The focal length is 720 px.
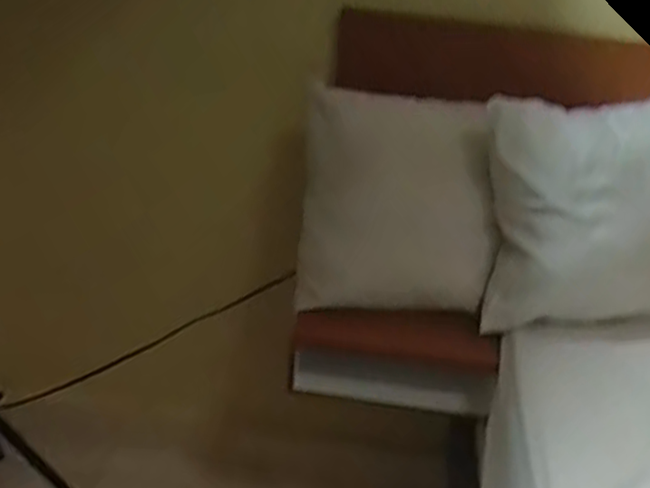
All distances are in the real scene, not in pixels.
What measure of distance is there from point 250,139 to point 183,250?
28.9 cm

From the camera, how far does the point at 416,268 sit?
1.021m

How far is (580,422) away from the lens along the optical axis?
2.700 ft

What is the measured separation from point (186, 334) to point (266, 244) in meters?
0.273

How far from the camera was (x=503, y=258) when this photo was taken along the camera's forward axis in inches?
40.93

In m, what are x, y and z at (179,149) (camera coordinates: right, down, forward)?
(-0.237, -0.155, 1.190)

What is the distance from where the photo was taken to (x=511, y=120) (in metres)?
0.980

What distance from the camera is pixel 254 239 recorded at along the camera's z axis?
1563 millimetres

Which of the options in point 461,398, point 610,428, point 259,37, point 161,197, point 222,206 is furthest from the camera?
point 222,206

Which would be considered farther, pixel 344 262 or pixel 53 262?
pixel 53 262

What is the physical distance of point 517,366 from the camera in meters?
0.936

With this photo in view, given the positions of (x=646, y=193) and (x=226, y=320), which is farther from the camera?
(x=226, y=320)

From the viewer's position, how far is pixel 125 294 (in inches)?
55.29

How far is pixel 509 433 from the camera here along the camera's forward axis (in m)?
0.848

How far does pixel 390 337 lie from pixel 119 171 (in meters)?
0.486

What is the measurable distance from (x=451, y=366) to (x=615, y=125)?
16.17 inches

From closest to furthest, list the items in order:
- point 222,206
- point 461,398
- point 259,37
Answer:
point 461,398
point 259,37
point 222,206

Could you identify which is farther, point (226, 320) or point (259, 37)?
point (226, 320)

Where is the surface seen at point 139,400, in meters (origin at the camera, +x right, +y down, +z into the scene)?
(-0.379, 0.319, 1.486)

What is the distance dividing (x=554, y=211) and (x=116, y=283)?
2.670 feet

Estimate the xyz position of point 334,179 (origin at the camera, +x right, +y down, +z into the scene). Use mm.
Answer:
(13, -81, 909)

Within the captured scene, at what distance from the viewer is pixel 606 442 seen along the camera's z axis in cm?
79.8

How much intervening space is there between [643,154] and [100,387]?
1.080 m
